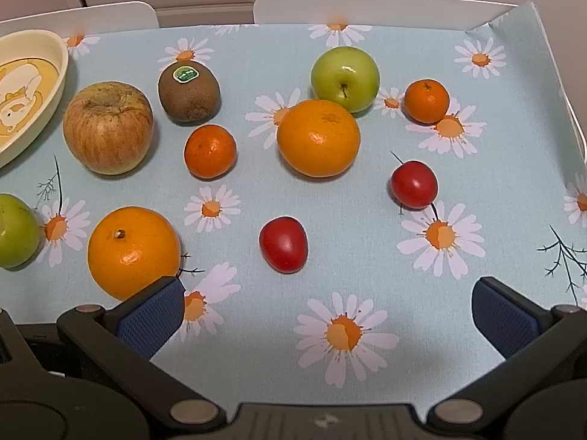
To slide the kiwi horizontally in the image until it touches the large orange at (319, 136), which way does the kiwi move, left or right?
right
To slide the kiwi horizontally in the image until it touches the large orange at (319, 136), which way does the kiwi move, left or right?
right
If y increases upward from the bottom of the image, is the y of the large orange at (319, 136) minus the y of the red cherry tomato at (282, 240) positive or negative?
positive
